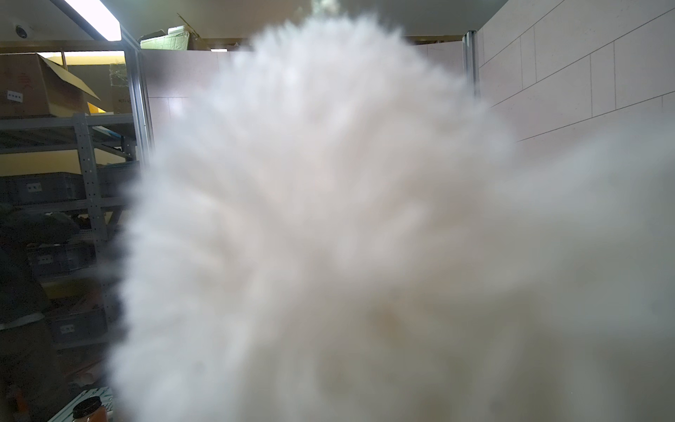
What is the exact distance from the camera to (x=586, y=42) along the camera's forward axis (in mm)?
507

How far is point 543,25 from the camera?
58.8 cm

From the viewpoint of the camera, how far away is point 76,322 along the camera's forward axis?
1666 millimetres

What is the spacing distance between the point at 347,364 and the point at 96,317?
7.832 feet

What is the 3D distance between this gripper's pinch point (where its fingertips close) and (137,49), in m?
0.94

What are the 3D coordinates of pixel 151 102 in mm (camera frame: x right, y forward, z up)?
(-522, 709, 354)

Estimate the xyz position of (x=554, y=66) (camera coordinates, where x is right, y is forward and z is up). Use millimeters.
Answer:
(549, 568, 363)

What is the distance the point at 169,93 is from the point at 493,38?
1001 millimetres

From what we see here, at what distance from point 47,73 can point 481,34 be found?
8.539 feet

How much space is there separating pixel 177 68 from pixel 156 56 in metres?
0.06

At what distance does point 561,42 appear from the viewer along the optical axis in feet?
1.81

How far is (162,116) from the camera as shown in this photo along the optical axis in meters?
0.72

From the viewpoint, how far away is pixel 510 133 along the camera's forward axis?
69.2 cm

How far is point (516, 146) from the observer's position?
26.62 inches

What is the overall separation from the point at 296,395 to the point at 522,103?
0.88m

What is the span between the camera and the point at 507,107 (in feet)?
2.28

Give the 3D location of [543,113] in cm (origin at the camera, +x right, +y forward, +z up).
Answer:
(55.5, 60.1, 27.1)

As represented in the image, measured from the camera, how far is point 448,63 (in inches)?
32.02

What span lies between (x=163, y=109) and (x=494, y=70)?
3.347 feet

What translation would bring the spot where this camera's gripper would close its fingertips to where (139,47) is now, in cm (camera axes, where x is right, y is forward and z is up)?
(-53.3, 58.6, 53.7)

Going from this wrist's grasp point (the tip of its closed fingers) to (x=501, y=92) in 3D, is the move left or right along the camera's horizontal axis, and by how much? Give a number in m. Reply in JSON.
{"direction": "right", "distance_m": 0.530}
